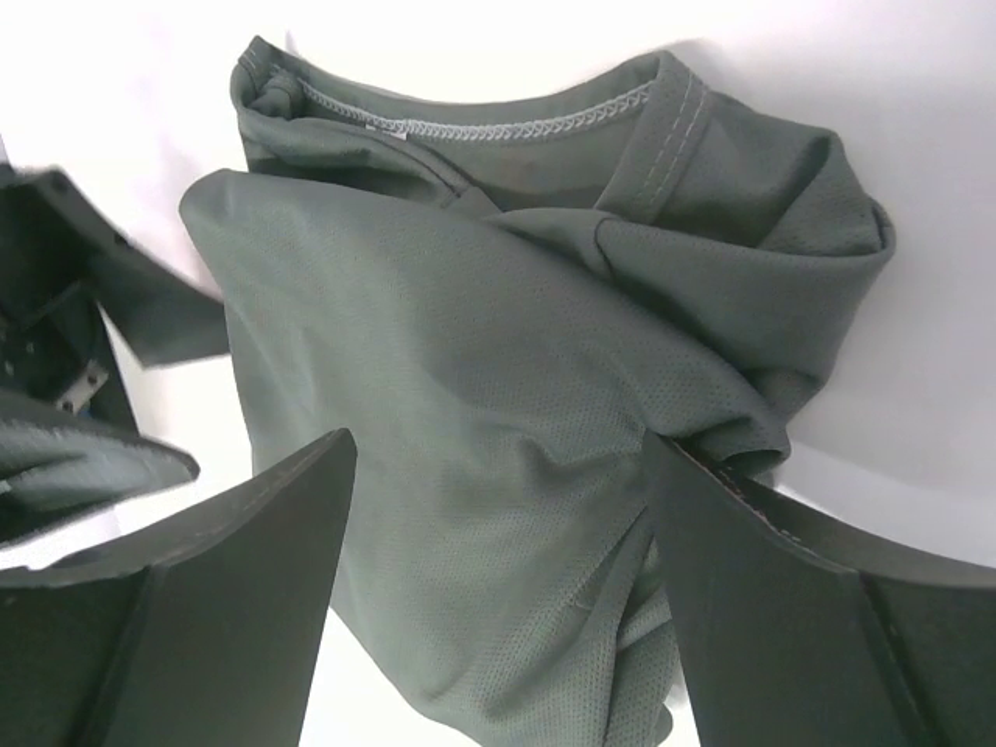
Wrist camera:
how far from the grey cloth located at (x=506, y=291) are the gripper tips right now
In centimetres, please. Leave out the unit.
4.0
